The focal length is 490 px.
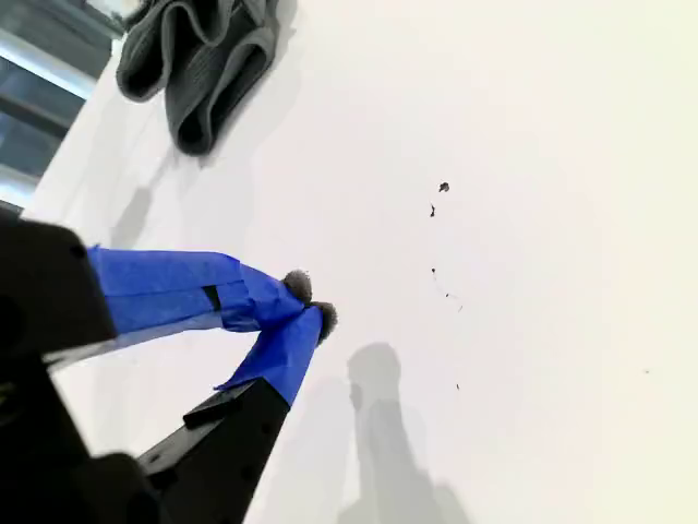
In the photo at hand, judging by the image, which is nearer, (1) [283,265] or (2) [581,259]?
(2) [581,259]

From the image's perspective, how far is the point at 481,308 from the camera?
130 millimetres

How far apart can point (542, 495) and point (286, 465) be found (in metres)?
0.09

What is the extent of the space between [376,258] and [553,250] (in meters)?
0.06

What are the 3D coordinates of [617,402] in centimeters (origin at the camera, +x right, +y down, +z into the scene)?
(5.4, 2.9, 10.1)

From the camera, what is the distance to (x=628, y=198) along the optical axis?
4.30 inches

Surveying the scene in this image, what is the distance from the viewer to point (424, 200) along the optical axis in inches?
5.98

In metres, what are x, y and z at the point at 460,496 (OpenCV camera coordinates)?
(0.026, 0.056, 0.119)

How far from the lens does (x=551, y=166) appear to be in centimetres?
12.6

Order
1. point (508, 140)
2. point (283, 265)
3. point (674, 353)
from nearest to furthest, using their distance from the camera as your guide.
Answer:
point (674, 353), point (508, 140), point (283, 265)

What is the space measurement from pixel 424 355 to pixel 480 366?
18 millimetres

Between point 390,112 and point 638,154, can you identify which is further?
point 390,112

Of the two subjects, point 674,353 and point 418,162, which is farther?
point 418,162

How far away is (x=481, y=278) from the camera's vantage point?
132mm

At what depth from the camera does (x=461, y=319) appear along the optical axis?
133 millimetres

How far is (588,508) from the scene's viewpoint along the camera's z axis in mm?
99

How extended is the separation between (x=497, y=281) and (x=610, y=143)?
41 mm

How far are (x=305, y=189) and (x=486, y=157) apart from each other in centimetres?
8.3

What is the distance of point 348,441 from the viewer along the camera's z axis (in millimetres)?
149

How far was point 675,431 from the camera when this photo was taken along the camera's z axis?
92mm

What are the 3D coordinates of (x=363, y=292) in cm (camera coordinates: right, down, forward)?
(0.4, 1.0, 16.2)

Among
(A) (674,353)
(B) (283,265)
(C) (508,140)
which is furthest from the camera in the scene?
(B) (283,265)

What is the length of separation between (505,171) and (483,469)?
76mm
